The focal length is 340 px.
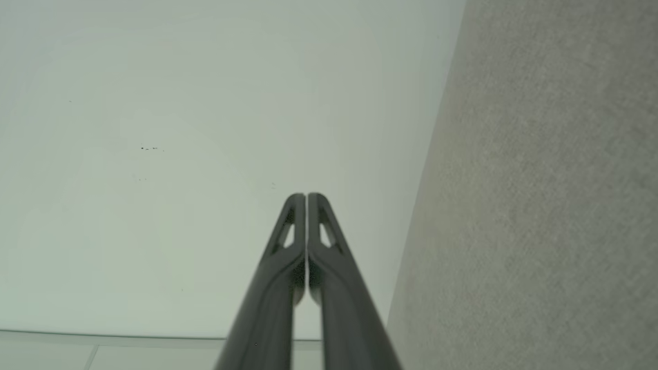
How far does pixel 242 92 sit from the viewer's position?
23.64 inches

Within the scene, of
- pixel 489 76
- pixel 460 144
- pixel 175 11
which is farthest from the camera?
pixel 175 11

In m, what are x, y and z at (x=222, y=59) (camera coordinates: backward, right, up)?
(-0.564, -0.183, 0.216)

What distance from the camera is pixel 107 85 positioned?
0.584m

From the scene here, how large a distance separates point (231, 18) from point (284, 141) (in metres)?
0.234

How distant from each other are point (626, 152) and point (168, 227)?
0.832 meters

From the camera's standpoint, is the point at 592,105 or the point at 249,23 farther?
the point at 249,23

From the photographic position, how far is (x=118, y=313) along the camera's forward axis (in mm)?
994

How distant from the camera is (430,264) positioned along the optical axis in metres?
0.398

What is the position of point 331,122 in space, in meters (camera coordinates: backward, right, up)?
(-0.637, 0.004, 0.119)

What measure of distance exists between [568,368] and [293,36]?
1.740 feet

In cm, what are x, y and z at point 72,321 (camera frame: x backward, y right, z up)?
(-95.6, -78.5, -42.0)

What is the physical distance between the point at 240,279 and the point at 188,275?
145mm

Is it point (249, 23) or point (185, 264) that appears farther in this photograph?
point (185, 264)

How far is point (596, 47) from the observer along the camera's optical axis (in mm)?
171

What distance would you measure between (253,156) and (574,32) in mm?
572

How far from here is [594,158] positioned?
0.172 m

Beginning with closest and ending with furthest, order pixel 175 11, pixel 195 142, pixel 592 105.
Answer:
pixel 592 105
pixel 175 11
pixel 195 142

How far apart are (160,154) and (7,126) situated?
317 mm

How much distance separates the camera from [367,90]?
60.3 centimetres

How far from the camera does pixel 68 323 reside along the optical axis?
94.8 centimetres

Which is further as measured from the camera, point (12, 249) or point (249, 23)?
point (12, 249)

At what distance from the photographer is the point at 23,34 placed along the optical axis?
0.525 meters
